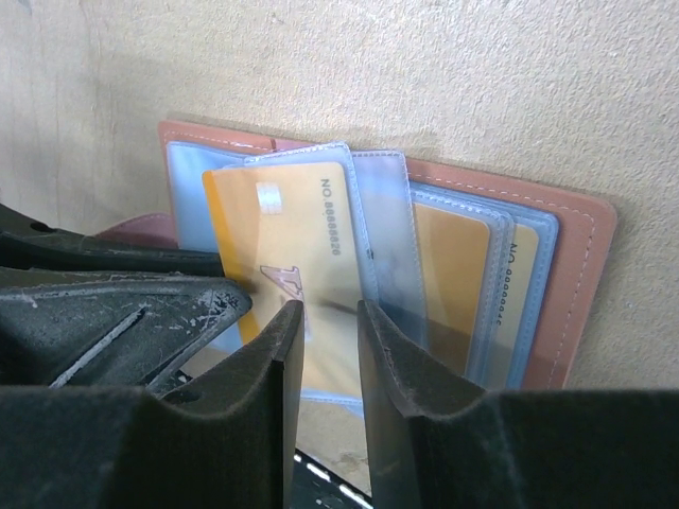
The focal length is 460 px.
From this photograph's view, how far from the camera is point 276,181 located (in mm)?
146

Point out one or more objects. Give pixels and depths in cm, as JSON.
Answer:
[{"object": "flat tan-brown leather card holder", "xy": [578, 255], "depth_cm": 10.8}]

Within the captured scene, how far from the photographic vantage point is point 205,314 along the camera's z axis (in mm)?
155

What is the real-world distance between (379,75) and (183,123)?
0.279 ft

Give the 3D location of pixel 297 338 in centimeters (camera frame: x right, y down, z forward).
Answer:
(-1.1, 2.3, 12.6)

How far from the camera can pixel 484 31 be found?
10.9 centimetres

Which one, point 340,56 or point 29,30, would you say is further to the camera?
point 29,30

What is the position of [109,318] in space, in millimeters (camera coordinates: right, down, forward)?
(-75, 21, 149)

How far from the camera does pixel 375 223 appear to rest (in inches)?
5.35

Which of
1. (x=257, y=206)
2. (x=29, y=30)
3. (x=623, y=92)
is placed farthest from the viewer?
(x=29, y=30)

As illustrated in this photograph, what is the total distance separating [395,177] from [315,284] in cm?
4.8

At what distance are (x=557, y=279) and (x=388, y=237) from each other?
0.05 meters

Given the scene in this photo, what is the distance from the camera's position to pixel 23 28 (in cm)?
21.5

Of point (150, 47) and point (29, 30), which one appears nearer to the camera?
point (150, 47)

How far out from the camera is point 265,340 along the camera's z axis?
0.10 meters

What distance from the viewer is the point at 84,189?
0.24 metres

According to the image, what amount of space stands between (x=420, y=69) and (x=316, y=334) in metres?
0.09

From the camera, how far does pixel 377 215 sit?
0.443 ft
